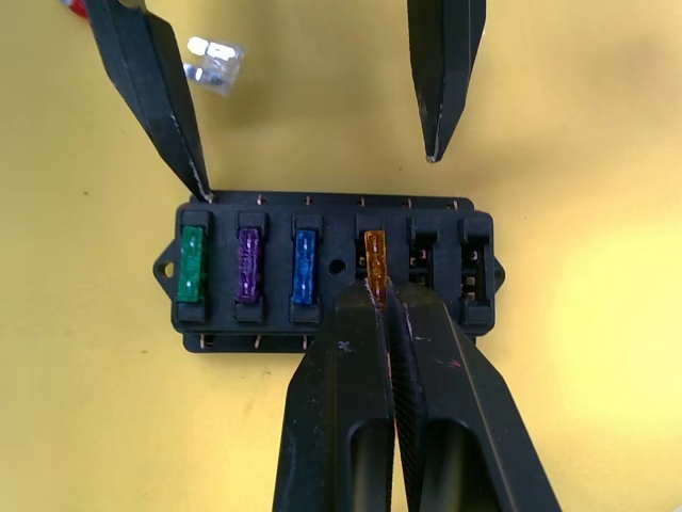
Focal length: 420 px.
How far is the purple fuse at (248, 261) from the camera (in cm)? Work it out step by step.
Real size ~ 2.2 cm
Endpoints: (248, 227), (248, 304)
Size in pixels = 304 - 227 = 77 px
Depth = focal length * real size / size in pixels = 420 * 2.2 / 77 = 12.0 cm
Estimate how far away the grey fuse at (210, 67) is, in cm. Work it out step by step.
Real size ~ 1.5 cm
Endpoints: (206, 85), (217, 42)
Size in pixels = sqrt((217 - 206)**2 + (85 - 42)**2) = 44 px
Depth = focal length * real size / size in pixels = 420 * 1.5 / 44 = 14.3 cm
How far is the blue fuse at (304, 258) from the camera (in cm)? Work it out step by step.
Real size ~ 2.2 cm
Endpoints: (303, 305), (305, 229)
Size in pixels = sqrt((305 - 303)**2 + (305 - 229)**2) = 76 px
Depth = focal length * real size / size in pixels = 420 * 2.2 / 76 = 12.2 cm
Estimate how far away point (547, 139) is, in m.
0.15
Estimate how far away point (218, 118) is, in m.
0.14
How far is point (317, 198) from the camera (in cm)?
13.7
